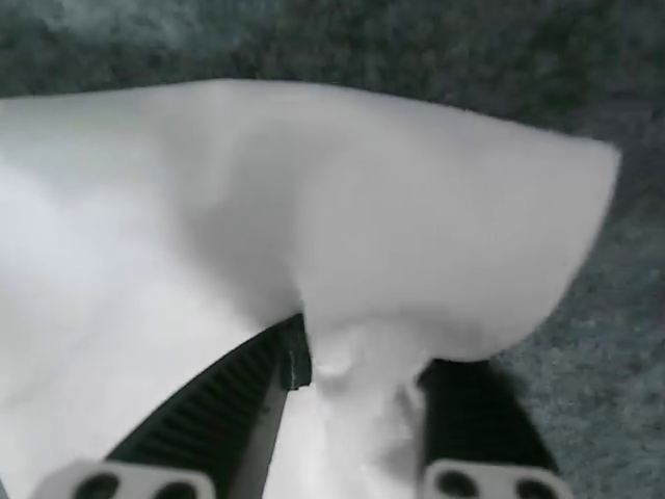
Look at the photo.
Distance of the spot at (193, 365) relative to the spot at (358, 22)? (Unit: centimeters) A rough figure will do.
12 centimeters.

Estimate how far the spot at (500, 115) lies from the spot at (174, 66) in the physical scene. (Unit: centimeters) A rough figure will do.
6 centimeters.

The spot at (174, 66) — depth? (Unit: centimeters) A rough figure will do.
9 centimeters.

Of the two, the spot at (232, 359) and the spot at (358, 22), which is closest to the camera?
The spot at (358, 22).

